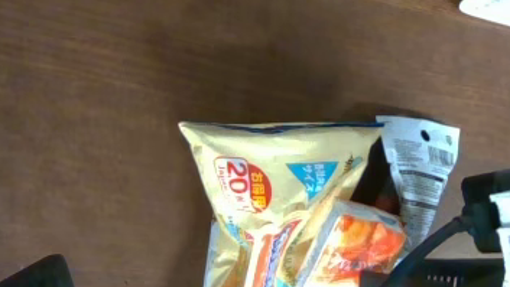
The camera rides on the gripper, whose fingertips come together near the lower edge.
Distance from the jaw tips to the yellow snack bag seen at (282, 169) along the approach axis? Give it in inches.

6.7 in.

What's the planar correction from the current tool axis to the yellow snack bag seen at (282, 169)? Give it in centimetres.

1.5 cm to the left and 8.4 cm down.

